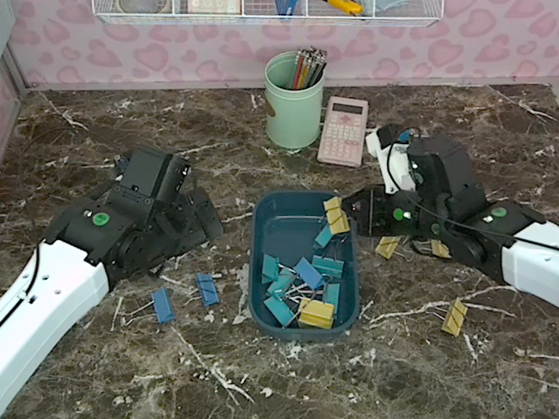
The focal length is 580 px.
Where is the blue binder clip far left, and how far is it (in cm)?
(163, 297), 92.1 cm
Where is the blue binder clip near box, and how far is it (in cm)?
(205, 283), 94.0 cm
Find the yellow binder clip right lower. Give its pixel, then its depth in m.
(455, 318), 0.892 m
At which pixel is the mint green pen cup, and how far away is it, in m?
(295, 121), 1.114 m
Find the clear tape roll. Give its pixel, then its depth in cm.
(131, 0), 98.7 cm
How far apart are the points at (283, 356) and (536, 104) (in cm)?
73.0
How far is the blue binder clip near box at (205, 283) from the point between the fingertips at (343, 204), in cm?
26.9
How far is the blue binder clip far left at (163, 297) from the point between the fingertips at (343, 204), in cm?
32.5
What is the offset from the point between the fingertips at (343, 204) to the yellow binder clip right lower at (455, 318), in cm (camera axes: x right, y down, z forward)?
17.6, 18.1, 4.6
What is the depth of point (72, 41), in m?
1.188
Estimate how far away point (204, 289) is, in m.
0.924
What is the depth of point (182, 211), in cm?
71.7
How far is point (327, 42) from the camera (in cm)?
119.4
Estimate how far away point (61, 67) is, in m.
1.237
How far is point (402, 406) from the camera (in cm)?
82.8
